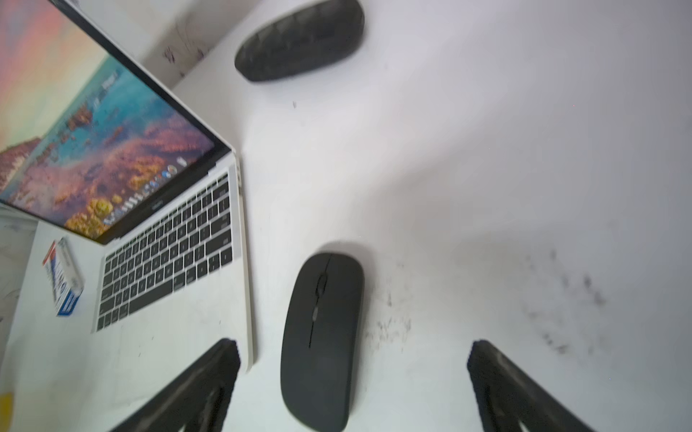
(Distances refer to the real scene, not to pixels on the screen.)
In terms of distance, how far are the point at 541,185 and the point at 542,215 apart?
0.058ft

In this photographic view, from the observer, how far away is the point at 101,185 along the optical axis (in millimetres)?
304

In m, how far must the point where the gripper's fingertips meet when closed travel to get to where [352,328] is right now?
0.068

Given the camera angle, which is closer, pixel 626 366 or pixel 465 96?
pixel 626 366

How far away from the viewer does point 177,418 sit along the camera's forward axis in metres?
0.066

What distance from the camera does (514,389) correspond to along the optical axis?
0.070 m

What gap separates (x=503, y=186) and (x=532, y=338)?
0.084 metres

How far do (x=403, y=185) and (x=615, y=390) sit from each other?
149 mm

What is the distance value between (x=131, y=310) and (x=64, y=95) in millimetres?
233

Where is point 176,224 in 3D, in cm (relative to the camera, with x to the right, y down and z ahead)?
(-22.1, 1.2, 31.0)

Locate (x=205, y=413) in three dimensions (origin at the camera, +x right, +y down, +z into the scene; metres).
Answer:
(-0.049, 0.063, 0.082)

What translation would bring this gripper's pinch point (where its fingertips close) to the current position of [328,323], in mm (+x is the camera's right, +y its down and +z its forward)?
(-14, 19, 71)

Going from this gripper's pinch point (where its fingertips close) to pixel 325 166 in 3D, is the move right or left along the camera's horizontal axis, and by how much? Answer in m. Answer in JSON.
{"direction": "left", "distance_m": 0.022}

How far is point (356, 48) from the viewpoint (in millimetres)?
244

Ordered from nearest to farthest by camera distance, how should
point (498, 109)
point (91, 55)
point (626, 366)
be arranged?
point (626, 366)
point (498, 109)
point (91, 55)

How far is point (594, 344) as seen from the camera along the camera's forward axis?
0.122 metres

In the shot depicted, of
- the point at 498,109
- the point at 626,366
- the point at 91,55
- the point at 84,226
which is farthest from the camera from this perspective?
the point at 84,226

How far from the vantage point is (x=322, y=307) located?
172mm

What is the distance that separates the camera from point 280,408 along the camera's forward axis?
190 millimetres

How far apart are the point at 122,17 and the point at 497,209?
21.94 inches

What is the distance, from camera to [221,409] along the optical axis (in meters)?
0.086

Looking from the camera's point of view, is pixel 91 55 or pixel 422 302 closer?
pixel 422 302

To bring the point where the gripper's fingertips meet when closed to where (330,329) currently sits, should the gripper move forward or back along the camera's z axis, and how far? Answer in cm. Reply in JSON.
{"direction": "forward", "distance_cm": 7.0}

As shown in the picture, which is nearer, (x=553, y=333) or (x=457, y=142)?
(x=553, y=333)

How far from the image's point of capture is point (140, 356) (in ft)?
0.916

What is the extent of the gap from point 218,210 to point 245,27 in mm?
270

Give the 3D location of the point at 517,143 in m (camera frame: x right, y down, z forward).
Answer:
(0.111, -0.044, 0.159)
